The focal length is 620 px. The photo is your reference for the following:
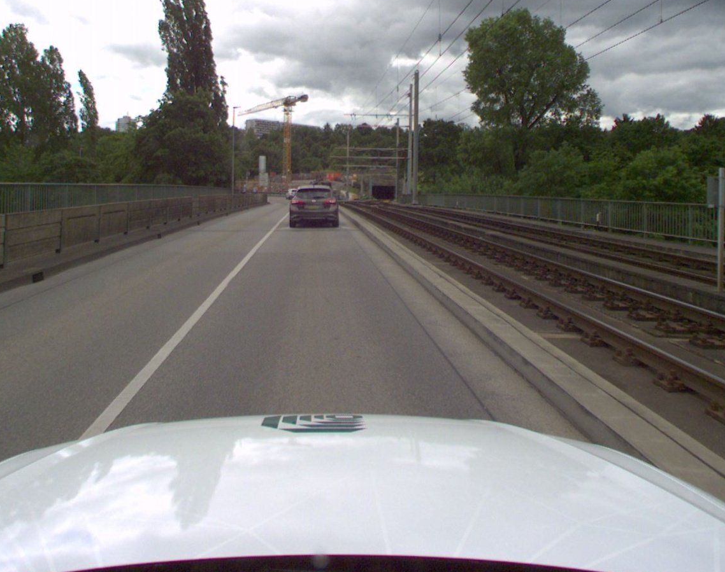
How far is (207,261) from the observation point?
12.1 m

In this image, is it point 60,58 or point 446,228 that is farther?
point 60,58

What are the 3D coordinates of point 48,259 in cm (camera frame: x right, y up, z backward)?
(-540, 43, -1017)

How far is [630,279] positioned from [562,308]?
11.2 feet

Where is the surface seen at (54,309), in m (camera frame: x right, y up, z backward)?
(-3.79, -0.29, -7.39)

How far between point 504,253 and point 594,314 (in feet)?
19.0

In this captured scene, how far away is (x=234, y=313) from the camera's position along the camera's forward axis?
7361mm

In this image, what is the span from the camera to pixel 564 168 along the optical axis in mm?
61901

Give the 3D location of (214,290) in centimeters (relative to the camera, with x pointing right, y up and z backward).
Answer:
(-214, -5, -879)

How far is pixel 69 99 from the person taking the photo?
66928 millimetres

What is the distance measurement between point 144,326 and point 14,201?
33.8ft

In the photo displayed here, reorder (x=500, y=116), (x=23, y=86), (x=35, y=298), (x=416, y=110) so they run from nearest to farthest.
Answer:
(x=35, y=298), (x=416, y=110), (x=23, y=86), (x=500, y=116)

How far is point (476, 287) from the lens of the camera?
957cm

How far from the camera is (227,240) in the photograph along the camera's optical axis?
53.6 feet

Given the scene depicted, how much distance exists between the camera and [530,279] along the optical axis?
10.6 m

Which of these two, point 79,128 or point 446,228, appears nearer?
point 446,228

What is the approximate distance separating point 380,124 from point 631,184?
80.9 ft

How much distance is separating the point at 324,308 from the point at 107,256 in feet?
23.0

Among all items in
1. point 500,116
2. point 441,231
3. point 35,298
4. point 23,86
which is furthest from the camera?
point 500,116

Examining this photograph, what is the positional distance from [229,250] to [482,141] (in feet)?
225

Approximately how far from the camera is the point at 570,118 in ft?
247

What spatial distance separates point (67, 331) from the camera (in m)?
6.31
